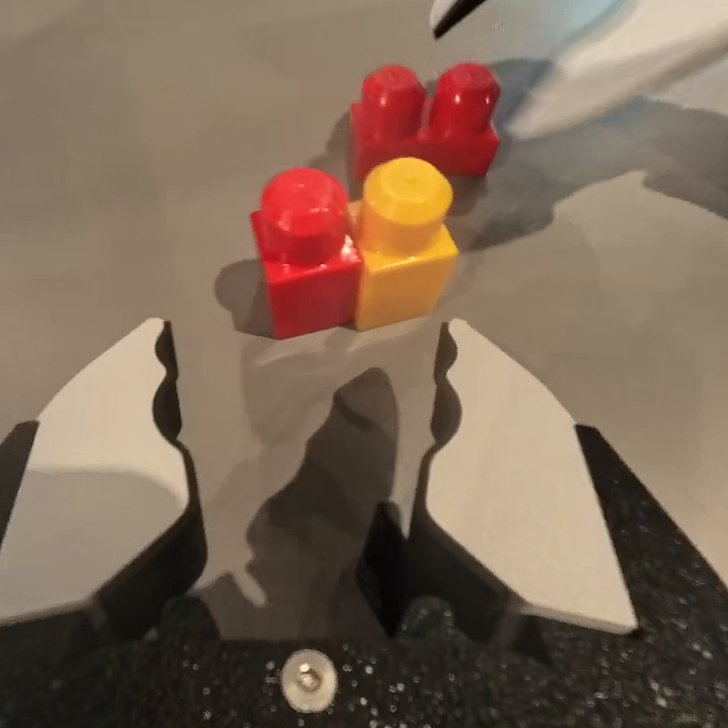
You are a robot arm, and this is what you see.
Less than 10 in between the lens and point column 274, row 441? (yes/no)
Yes
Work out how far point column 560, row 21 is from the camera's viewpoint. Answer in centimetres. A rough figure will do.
30 cm
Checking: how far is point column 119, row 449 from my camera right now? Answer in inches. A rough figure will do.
3 in
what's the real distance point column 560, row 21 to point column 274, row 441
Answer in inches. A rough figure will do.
12 in
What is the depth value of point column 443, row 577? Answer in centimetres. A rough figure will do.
7 cm
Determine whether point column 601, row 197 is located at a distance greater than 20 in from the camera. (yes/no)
No
